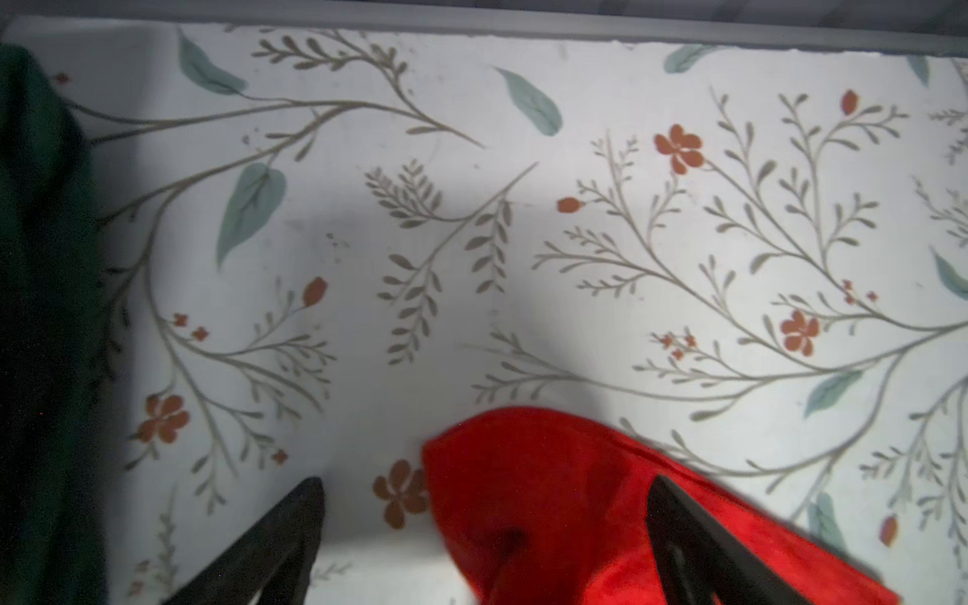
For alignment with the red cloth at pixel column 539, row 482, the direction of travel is right.
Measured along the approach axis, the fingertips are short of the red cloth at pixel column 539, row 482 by 0.9 cm.
